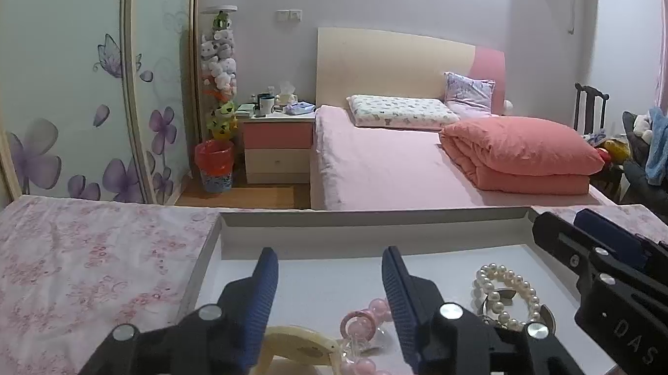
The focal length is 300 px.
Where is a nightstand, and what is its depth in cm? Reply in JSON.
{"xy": [278, 140], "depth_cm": 184.3}
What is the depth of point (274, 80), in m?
2.02
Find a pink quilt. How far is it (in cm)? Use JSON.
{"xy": [107, 264], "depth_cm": 21.7}
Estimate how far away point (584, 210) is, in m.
0.14
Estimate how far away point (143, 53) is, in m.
1.21
